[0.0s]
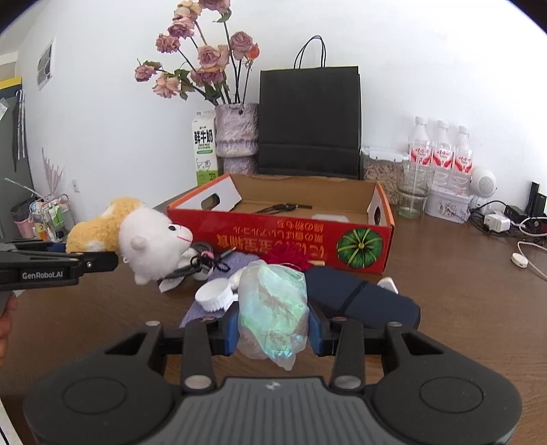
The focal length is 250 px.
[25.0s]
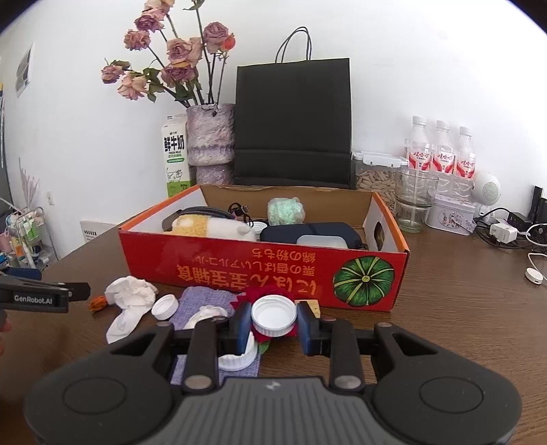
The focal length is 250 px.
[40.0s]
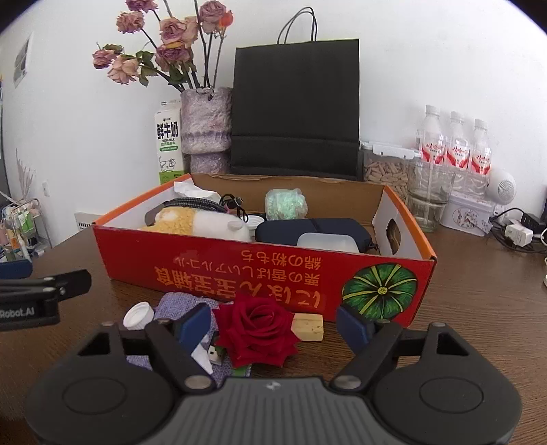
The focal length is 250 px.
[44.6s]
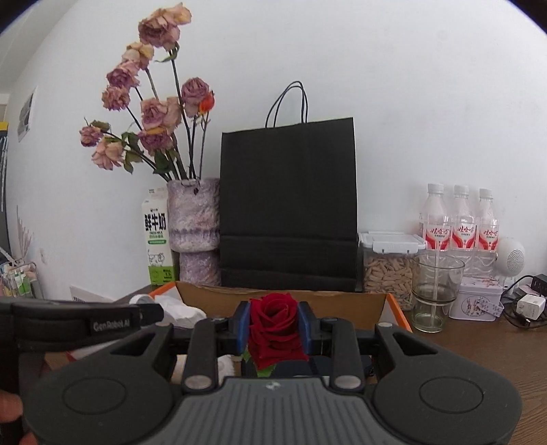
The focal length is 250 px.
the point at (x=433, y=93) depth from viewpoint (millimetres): 388
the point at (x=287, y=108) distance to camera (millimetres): 494
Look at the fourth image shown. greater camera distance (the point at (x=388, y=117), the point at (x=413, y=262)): point at (x=388, y=117)
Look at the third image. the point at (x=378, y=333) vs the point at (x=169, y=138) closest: point at (x=378, y=333)
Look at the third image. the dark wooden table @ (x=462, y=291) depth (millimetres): 234
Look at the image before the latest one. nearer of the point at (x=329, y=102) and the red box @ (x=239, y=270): red box @ (x=239, y=270)
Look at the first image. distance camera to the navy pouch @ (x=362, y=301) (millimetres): 235
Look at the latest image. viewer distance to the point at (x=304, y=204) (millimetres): 419
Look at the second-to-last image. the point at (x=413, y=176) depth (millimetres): 379
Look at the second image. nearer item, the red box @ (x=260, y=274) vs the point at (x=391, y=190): red box @ (x=260, y=274)
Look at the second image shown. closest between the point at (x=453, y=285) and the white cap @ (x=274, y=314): white cap @ (x=274, y=314)
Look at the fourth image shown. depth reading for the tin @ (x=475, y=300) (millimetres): 324
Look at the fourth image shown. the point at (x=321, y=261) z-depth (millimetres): 425
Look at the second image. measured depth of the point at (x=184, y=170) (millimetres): 622
